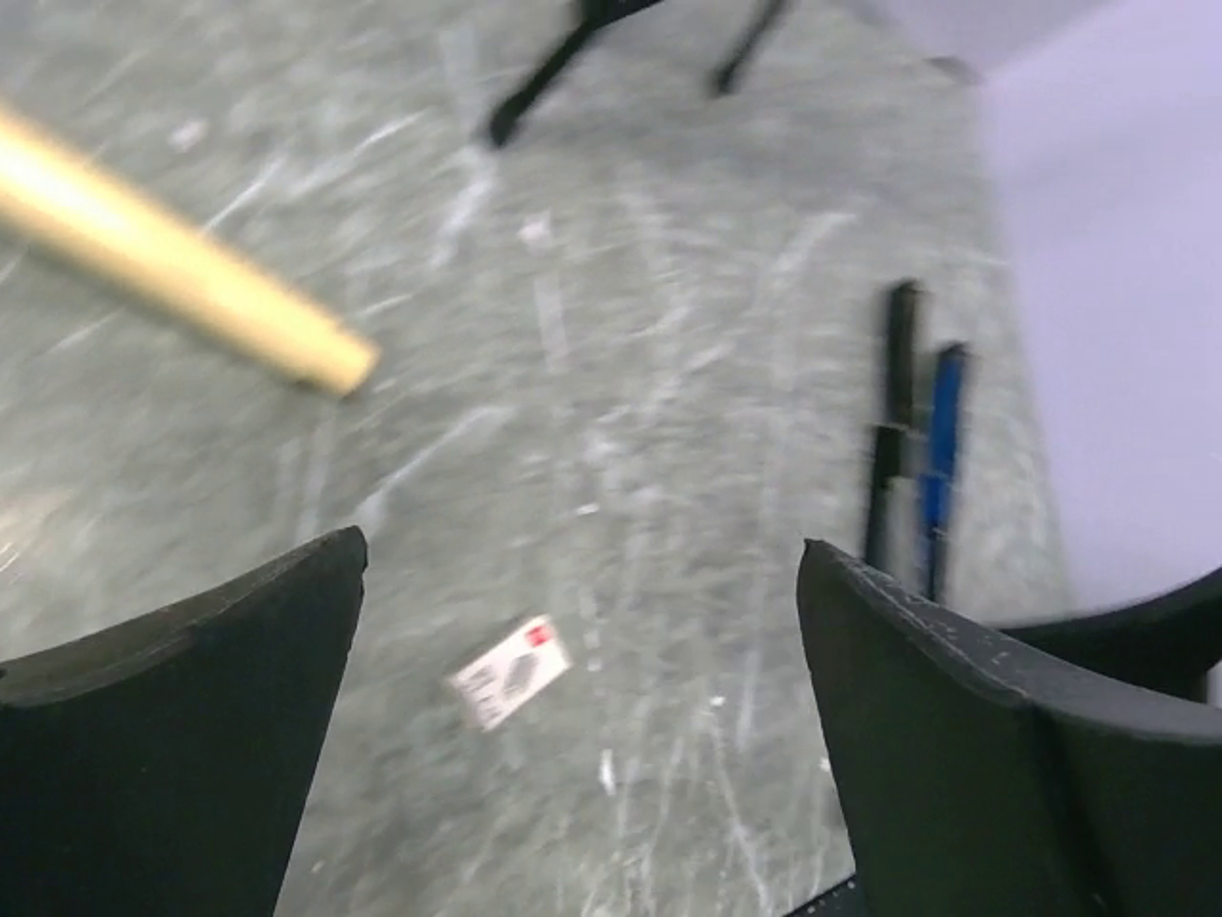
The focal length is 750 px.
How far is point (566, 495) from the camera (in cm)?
40.8
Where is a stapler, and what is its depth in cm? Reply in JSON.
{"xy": [890, 423], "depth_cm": 59.5}
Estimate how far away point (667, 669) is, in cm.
42.8
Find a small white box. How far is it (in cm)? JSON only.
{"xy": [510, 673], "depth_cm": 35.2}
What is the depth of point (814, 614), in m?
0.14
